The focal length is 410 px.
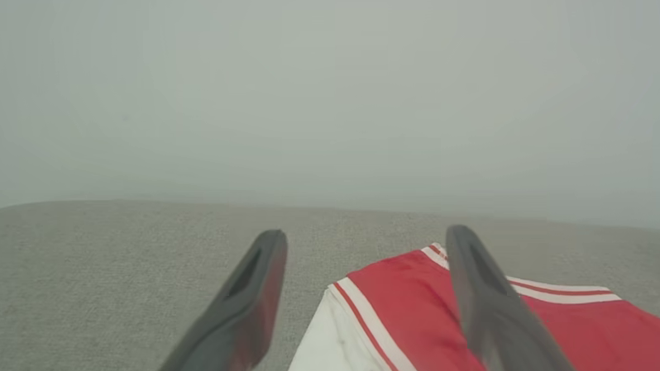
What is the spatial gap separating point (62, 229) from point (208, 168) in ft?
0.743

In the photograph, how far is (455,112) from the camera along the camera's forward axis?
1.841ft

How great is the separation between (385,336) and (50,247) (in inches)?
12.19

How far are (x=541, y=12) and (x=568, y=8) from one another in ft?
0.122

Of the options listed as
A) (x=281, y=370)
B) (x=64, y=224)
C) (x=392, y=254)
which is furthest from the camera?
(x=64, y=224)

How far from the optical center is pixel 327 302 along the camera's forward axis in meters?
0.307

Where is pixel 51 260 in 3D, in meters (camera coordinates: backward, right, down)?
(-0.363, -0.233, 0.064)

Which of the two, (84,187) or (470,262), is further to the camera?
(84,187)

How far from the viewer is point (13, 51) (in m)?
0.558

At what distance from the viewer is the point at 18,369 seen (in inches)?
10.22

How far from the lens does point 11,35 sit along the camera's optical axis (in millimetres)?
549

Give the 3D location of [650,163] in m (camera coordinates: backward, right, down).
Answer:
(-0.580, 0.508, -0.038)

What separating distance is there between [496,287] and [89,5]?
602 millimetres

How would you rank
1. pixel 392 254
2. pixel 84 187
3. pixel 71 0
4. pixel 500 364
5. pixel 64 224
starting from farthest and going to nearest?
1. pixel 84 187
2. pixel 71 0
3. pixel 64 224
4. pixel 392 254
5. pixel 500 364

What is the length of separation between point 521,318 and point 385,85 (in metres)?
0.508

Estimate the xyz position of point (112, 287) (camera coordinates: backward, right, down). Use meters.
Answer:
(-0.328, -0.166, 0.079)

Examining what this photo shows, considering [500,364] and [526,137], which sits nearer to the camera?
[500,364]

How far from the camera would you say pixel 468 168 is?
1.960 ft

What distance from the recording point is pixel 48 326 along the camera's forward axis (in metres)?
0.292

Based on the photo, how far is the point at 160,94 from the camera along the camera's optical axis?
0.573 metres

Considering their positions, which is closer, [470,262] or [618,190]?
[470,262]

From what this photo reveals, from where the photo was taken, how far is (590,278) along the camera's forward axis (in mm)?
338
